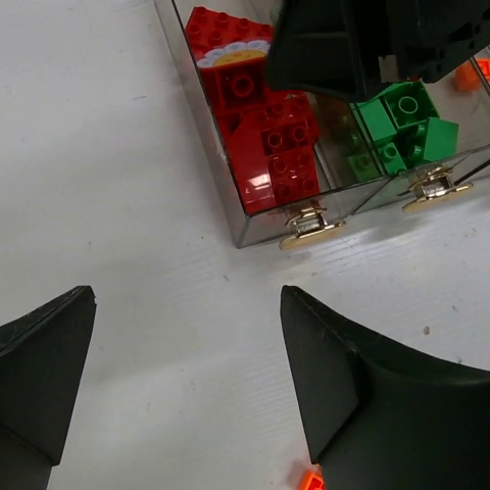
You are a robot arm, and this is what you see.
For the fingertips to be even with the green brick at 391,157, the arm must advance 4.9 inches.
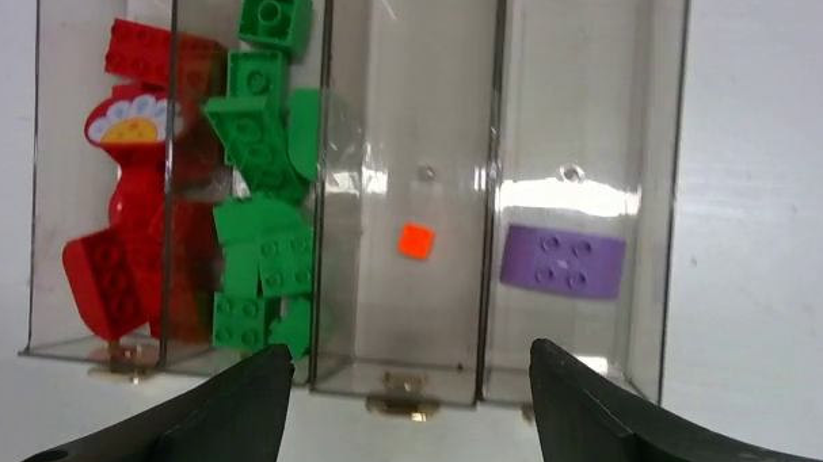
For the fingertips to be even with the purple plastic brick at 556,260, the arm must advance 4.0 inches.
